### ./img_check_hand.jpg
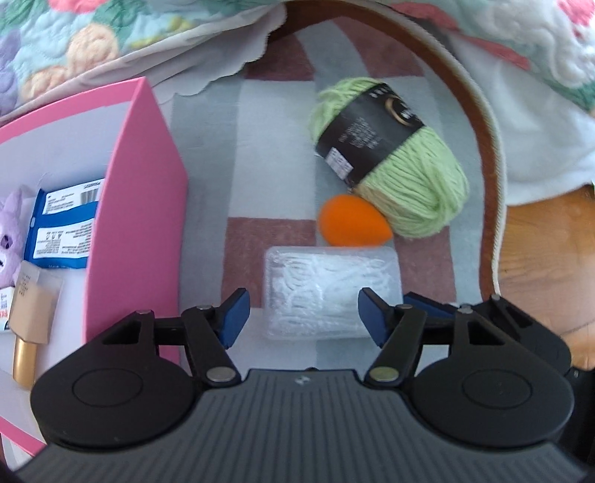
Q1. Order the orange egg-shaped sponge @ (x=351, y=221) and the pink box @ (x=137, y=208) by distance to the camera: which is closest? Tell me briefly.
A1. Closer: the pink box

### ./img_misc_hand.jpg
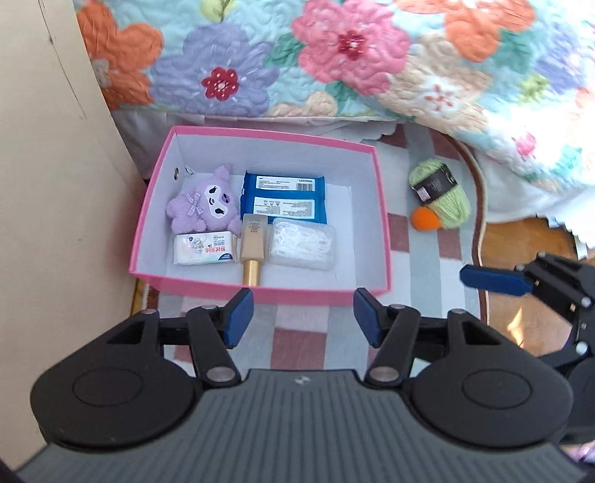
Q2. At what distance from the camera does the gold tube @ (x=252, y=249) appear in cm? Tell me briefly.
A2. About 34.6cm from the camera.

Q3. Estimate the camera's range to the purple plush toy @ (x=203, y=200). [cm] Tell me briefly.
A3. Roughly 35.1cm.

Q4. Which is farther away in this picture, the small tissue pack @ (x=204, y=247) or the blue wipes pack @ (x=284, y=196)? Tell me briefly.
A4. That's the blue wipes pack.

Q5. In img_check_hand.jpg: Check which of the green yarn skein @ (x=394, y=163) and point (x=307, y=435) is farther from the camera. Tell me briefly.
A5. The green yarn skein @ (x=394, y=163), by depth.

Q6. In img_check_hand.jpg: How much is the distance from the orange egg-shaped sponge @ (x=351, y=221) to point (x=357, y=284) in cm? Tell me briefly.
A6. approx 4.1cm

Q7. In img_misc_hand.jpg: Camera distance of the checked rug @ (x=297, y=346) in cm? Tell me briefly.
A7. 33.6cm.

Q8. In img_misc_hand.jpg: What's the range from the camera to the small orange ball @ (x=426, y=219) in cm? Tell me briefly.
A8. It's 41.6cm away.

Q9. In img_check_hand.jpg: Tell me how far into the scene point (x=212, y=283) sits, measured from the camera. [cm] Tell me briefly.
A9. Point (x=212, y=283) sits about 18.4cm away.

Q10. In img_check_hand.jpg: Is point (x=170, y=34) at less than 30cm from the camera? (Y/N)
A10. Y

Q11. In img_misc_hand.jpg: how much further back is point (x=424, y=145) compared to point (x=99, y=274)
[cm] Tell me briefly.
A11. Looks like 21.4cm.

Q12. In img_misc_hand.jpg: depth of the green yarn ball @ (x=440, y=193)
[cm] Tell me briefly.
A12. Around 39.9cm.

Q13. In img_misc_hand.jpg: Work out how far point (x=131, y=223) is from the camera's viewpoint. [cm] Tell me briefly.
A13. Somewhere near 30.6cm.

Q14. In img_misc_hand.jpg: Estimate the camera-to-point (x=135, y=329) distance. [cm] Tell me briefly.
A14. Close to 7.9cm.

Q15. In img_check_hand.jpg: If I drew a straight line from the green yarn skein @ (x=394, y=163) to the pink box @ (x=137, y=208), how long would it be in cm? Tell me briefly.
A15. Looks like 14.2cm.

